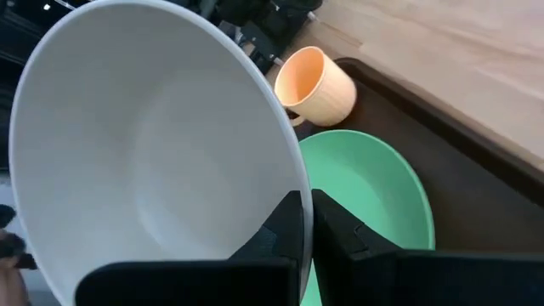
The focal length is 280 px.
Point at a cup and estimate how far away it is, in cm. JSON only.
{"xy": [316, 87], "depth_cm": 33.6}
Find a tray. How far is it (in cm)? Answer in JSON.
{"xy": [484, 188], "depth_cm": 26.2}
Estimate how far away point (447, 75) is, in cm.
32.3
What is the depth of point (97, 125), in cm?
16.0
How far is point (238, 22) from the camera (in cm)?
52.2
